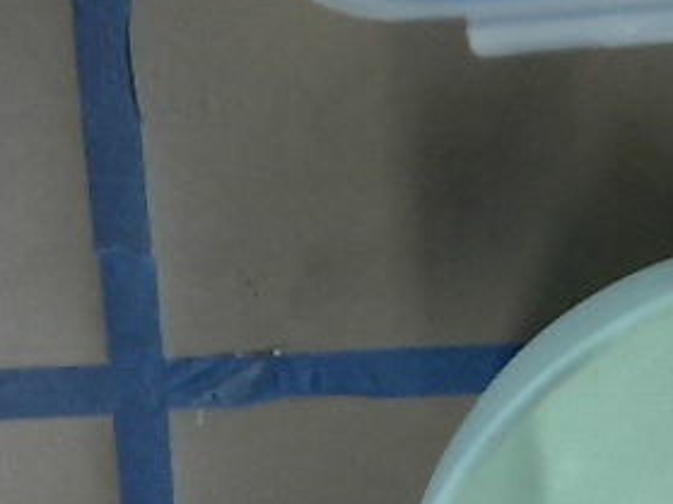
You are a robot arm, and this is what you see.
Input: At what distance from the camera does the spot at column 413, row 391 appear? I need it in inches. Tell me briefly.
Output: Roughly 8.5 inches.
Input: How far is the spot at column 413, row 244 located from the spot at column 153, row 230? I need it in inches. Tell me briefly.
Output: About 1.9 inches, straight-line.
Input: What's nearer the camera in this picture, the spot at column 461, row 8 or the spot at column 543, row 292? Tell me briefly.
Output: The spot at column 461, row 8 is closest.
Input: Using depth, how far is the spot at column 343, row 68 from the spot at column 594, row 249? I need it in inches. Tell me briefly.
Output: About 2.3 inches.
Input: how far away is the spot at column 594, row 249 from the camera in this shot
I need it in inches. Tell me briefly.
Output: It's roughly 8.2 inches from the lens.
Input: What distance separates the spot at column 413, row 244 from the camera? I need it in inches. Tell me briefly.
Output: Approximately 8.2 inches.
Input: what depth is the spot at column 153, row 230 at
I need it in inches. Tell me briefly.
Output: 8.2 inches.
